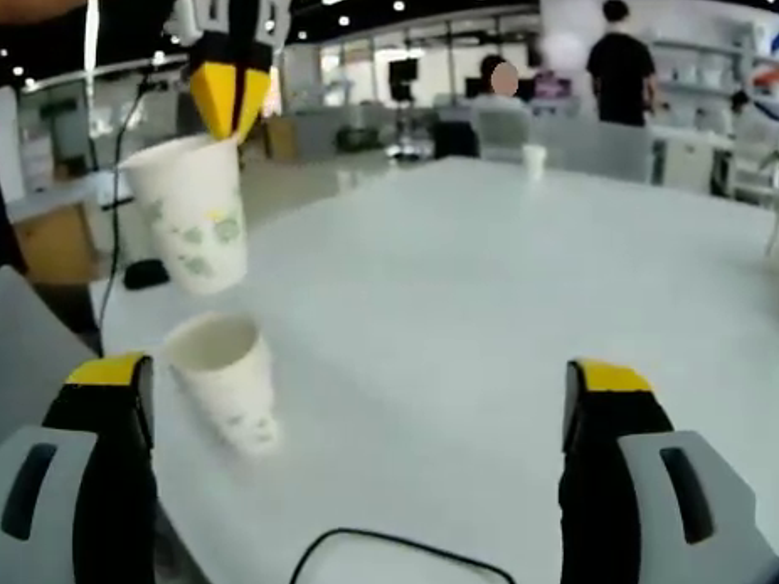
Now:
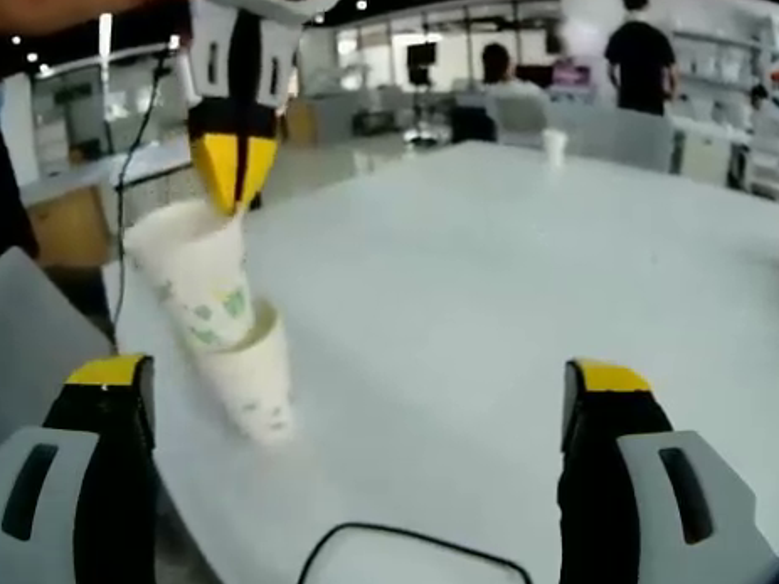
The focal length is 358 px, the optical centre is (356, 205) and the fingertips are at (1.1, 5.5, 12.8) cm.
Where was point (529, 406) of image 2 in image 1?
[516, 413]
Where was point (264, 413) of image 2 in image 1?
[250, 425]
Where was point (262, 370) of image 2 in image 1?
[247, 385]
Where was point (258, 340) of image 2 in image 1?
[242, 356]
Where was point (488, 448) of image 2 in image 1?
[477, 453]
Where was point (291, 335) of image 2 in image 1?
[276, 349]
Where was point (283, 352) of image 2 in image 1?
[268, 366]
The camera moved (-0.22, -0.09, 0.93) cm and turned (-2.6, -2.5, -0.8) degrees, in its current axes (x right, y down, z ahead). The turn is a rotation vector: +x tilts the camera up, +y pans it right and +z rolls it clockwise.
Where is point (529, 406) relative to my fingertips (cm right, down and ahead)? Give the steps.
Match in image 1: (516, 413)
Lens distortion: too large to triangulate
Depth: about 23.2 cm
Right of the camera: about 14.0 cm
Down from the camera: about 16.3 cm
Offset = (right, down, depth) - fingertips = (14.0, 16.3, 23.2) - (1.1, 5.5, 12.8) = (12.9, 10.8, 10.4) cm
Would closing now pinch that exact spot? no
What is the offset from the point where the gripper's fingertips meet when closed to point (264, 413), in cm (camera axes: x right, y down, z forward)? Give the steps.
Match in image 1: (250, 425)
Lens distortion: too large to triangulate
Depth: about 22.0 cm
Right of the camera: about -6.5 cm
Down from the camera: about 14.9 cm
Offset = (right, down, depth) - fingertips = (-6.5, 14.9, 22.0) - (1.1, 5.5, 12.8) = (-7.6, 9.4, 9.2) cm
Would closing now pinch that exact spot? no
